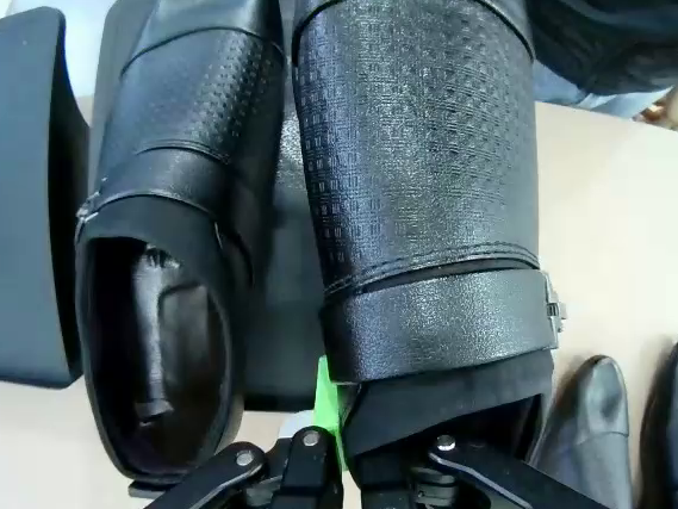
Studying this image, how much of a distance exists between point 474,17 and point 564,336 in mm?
312

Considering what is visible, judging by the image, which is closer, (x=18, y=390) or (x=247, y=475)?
(x=247, y=475)

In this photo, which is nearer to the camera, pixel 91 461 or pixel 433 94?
pixel 433 94

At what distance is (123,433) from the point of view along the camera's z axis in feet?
0.515

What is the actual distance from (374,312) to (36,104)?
25.1 cm

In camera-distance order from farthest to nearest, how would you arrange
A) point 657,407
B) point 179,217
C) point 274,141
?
point 657,407
point 274,141
point 179,217

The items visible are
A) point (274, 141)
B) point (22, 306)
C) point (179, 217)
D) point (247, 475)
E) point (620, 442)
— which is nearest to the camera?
point (247, 475)

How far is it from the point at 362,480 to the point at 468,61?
105 mm

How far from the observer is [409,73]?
9.7 centimetres

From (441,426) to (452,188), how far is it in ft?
0.190

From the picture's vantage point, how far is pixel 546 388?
99 millimetres

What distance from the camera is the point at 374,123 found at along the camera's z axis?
0.323 feet

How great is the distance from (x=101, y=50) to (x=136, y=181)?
132 millimetres

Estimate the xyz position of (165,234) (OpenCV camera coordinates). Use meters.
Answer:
(-0.057, -0.007, 0.133)

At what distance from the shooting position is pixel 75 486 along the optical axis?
0.937 feet

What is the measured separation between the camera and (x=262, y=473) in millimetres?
95

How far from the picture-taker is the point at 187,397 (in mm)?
174

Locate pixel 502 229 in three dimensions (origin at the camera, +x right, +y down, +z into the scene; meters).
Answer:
(0.039, -0.006, 0.098)

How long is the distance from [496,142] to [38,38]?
0.896 feet

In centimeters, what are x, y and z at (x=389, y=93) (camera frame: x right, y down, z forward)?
(1.2, -3.8, 9.7)

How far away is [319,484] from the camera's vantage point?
0.087 metres

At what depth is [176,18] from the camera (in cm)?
18.3

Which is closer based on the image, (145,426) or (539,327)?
(539,327)
